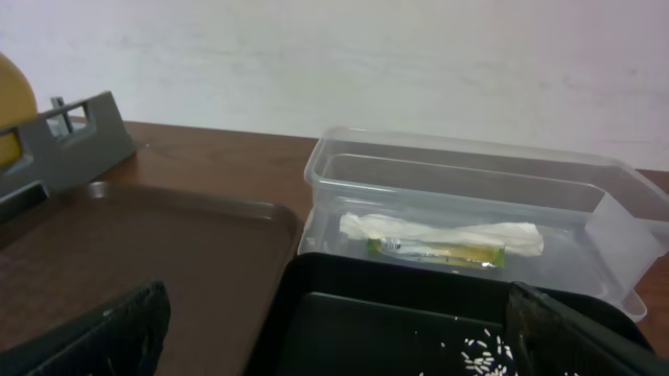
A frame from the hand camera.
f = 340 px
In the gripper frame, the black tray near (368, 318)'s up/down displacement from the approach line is 15.2 cm down.
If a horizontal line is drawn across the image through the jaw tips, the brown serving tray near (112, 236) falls above it.
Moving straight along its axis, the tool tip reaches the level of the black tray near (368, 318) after 14.6 cm.
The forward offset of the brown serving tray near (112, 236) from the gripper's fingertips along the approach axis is 22.9 cm.
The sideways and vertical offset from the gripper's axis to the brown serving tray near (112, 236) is 23.4 cm left and 12.5 cm down.
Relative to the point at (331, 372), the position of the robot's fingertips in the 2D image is higher.
